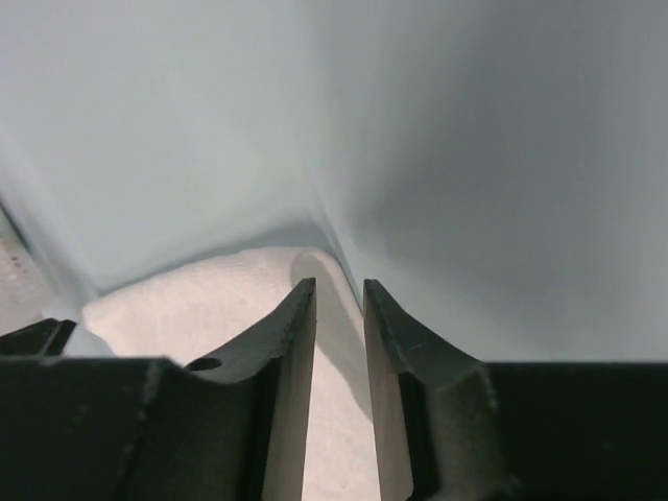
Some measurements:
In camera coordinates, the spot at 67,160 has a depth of 13.8 inches.
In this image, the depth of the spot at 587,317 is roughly 5.6 inches.
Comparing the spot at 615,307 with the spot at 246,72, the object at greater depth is the spot at 246,72.
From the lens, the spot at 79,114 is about 12.0 inches away.
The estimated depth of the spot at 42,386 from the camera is 1.4 inches.
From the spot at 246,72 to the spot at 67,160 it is 9.9 inches.
